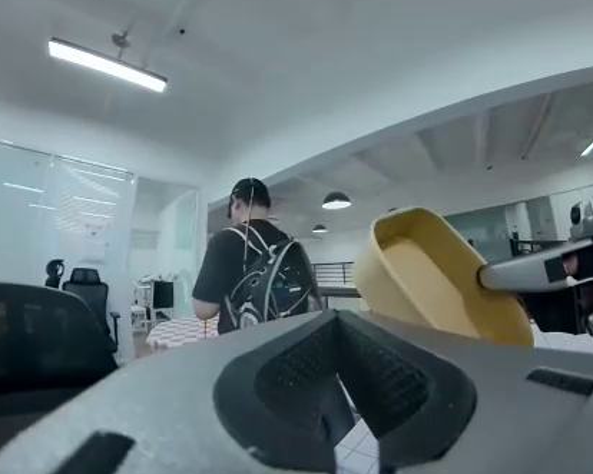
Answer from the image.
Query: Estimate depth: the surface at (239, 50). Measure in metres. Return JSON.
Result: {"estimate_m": 2.11}
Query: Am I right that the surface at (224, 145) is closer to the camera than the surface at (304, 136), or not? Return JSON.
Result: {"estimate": false}
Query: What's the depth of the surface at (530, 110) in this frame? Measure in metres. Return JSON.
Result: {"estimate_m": 2.14}
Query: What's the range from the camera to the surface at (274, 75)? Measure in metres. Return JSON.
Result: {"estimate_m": 2.44}
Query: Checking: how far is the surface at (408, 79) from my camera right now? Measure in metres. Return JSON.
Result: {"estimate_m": 1.21}
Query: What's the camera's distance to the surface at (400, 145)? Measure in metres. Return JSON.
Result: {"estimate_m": 4.06}
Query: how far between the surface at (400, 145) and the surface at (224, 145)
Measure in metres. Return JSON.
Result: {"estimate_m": 3.58}
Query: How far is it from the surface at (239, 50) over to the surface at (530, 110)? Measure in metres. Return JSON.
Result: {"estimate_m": 5.21}
